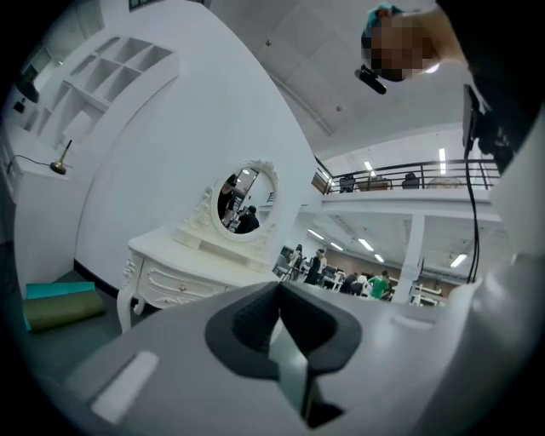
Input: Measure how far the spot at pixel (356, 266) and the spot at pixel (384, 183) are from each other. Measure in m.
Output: 3.91 m
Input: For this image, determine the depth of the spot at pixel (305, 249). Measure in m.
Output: 4.63 m
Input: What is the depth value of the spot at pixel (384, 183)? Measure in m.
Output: 2.48 m
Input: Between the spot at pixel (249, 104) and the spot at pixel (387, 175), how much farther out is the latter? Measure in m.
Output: 1.67 m
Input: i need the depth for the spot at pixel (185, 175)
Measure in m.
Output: 0.75 m
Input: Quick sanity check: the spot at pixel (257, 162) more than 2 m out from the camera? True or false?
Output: false
